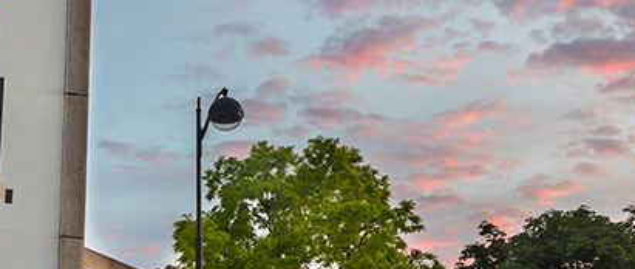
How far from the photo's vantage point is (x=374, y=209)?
34.3 meters

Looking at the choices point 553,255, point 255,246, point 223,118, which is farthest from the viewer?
point 553,255

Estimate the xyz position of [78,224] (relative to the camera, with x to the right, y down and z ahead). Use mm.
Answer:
(-5806, 2192, 24150)

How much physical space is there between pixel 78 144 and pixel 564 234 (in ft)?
112

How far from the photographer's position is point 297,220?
3387cm

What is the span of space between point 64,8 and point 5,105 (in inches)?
122

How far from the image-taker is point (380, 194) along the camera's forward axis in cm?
3612

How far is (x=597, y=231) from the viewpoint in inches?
2030

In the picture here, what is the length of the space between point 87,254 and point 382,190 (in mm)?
14506

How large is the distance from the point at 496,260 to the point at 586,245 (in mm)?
5578

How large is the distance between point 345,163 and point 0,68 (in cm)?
1494

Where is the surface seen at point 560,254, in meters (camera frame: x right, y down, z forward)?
(12.37, 6.11, 51.50)

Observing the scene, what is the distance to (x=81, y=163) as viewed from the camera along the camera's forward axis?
24.6 m

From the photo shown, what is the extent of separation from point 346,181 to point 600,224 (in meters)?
21.7

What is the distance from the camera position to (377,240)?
110 feet

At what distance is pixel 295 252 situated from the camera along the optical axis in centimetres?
3355

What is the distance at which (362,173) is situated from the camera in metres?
36.9

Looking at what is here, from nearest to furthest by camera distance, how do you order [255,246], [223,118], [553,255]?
[223,118]
[255,246]
[553,255]

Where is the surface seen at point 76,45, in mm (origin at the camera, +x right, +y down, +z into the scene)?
(-6156, -2269, 25486)

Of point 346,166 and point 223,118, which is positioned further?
point 346,166

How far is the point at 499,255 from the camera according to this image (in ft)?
179

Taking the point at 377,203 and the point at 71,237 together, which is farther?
the point at 377,203

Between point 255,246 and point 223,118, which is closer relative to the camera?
point 223,118
